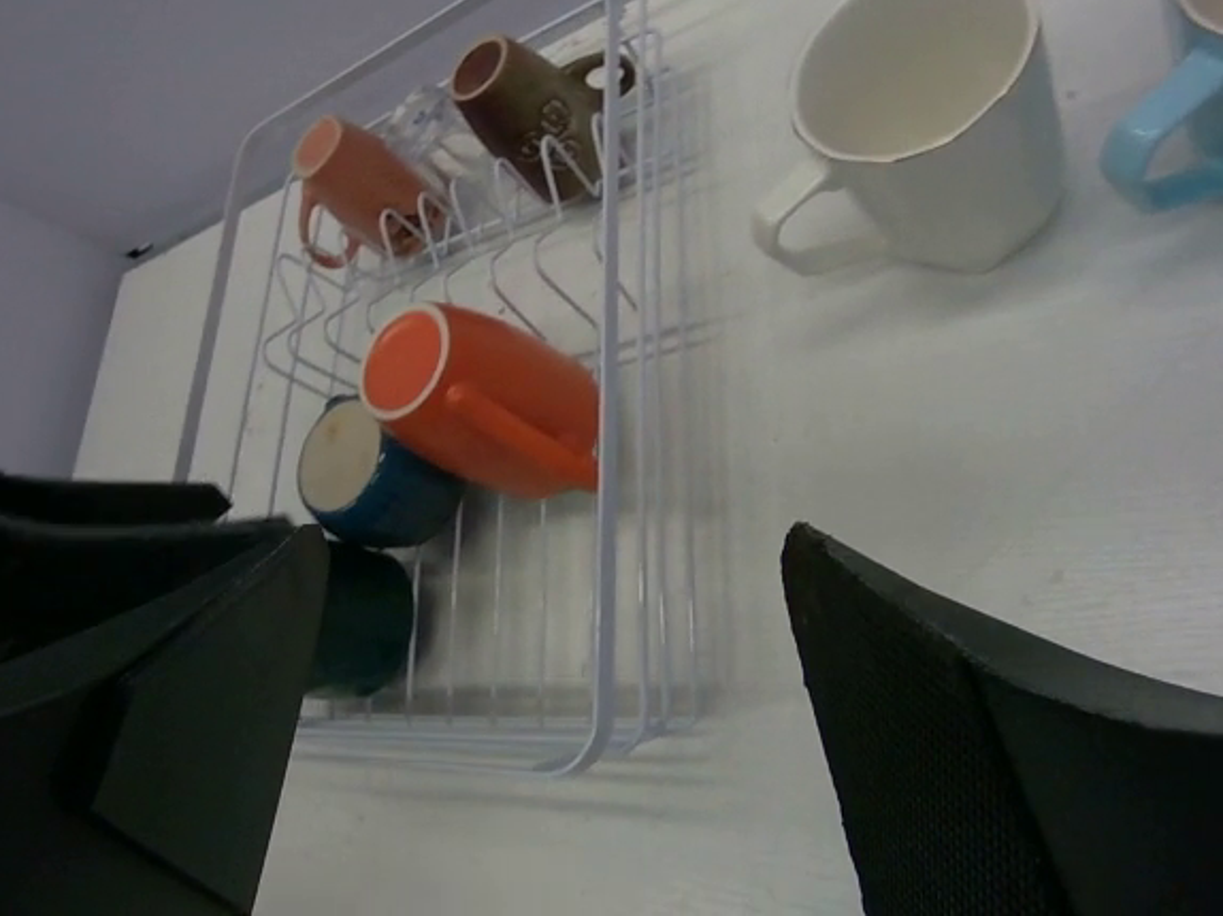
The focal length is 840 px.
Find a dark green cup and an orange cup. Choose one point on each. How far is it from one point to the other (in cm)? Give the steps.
Dark green cup: at (367, 601), depth ≈ 44.4 cm
Orange cup: at (471, 393), depth ≈ 35.8 cm
Difference in the image plane ≈ 12.6 cm
Depth difference = 44.4 - 35.8 = 8.6 cm
Distance = sqrt(difference in the image plane^2 + depth difference^2) = sqrt(12.6^2 + 8.6^2) = 15.3 cm
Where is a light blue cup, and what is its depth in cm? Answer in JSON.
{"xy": [1187, 101], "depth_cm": 24.1}
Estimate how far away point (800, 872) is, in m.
0.327
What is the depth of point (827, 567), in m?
0.127
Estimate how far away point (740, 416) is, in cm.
40.7
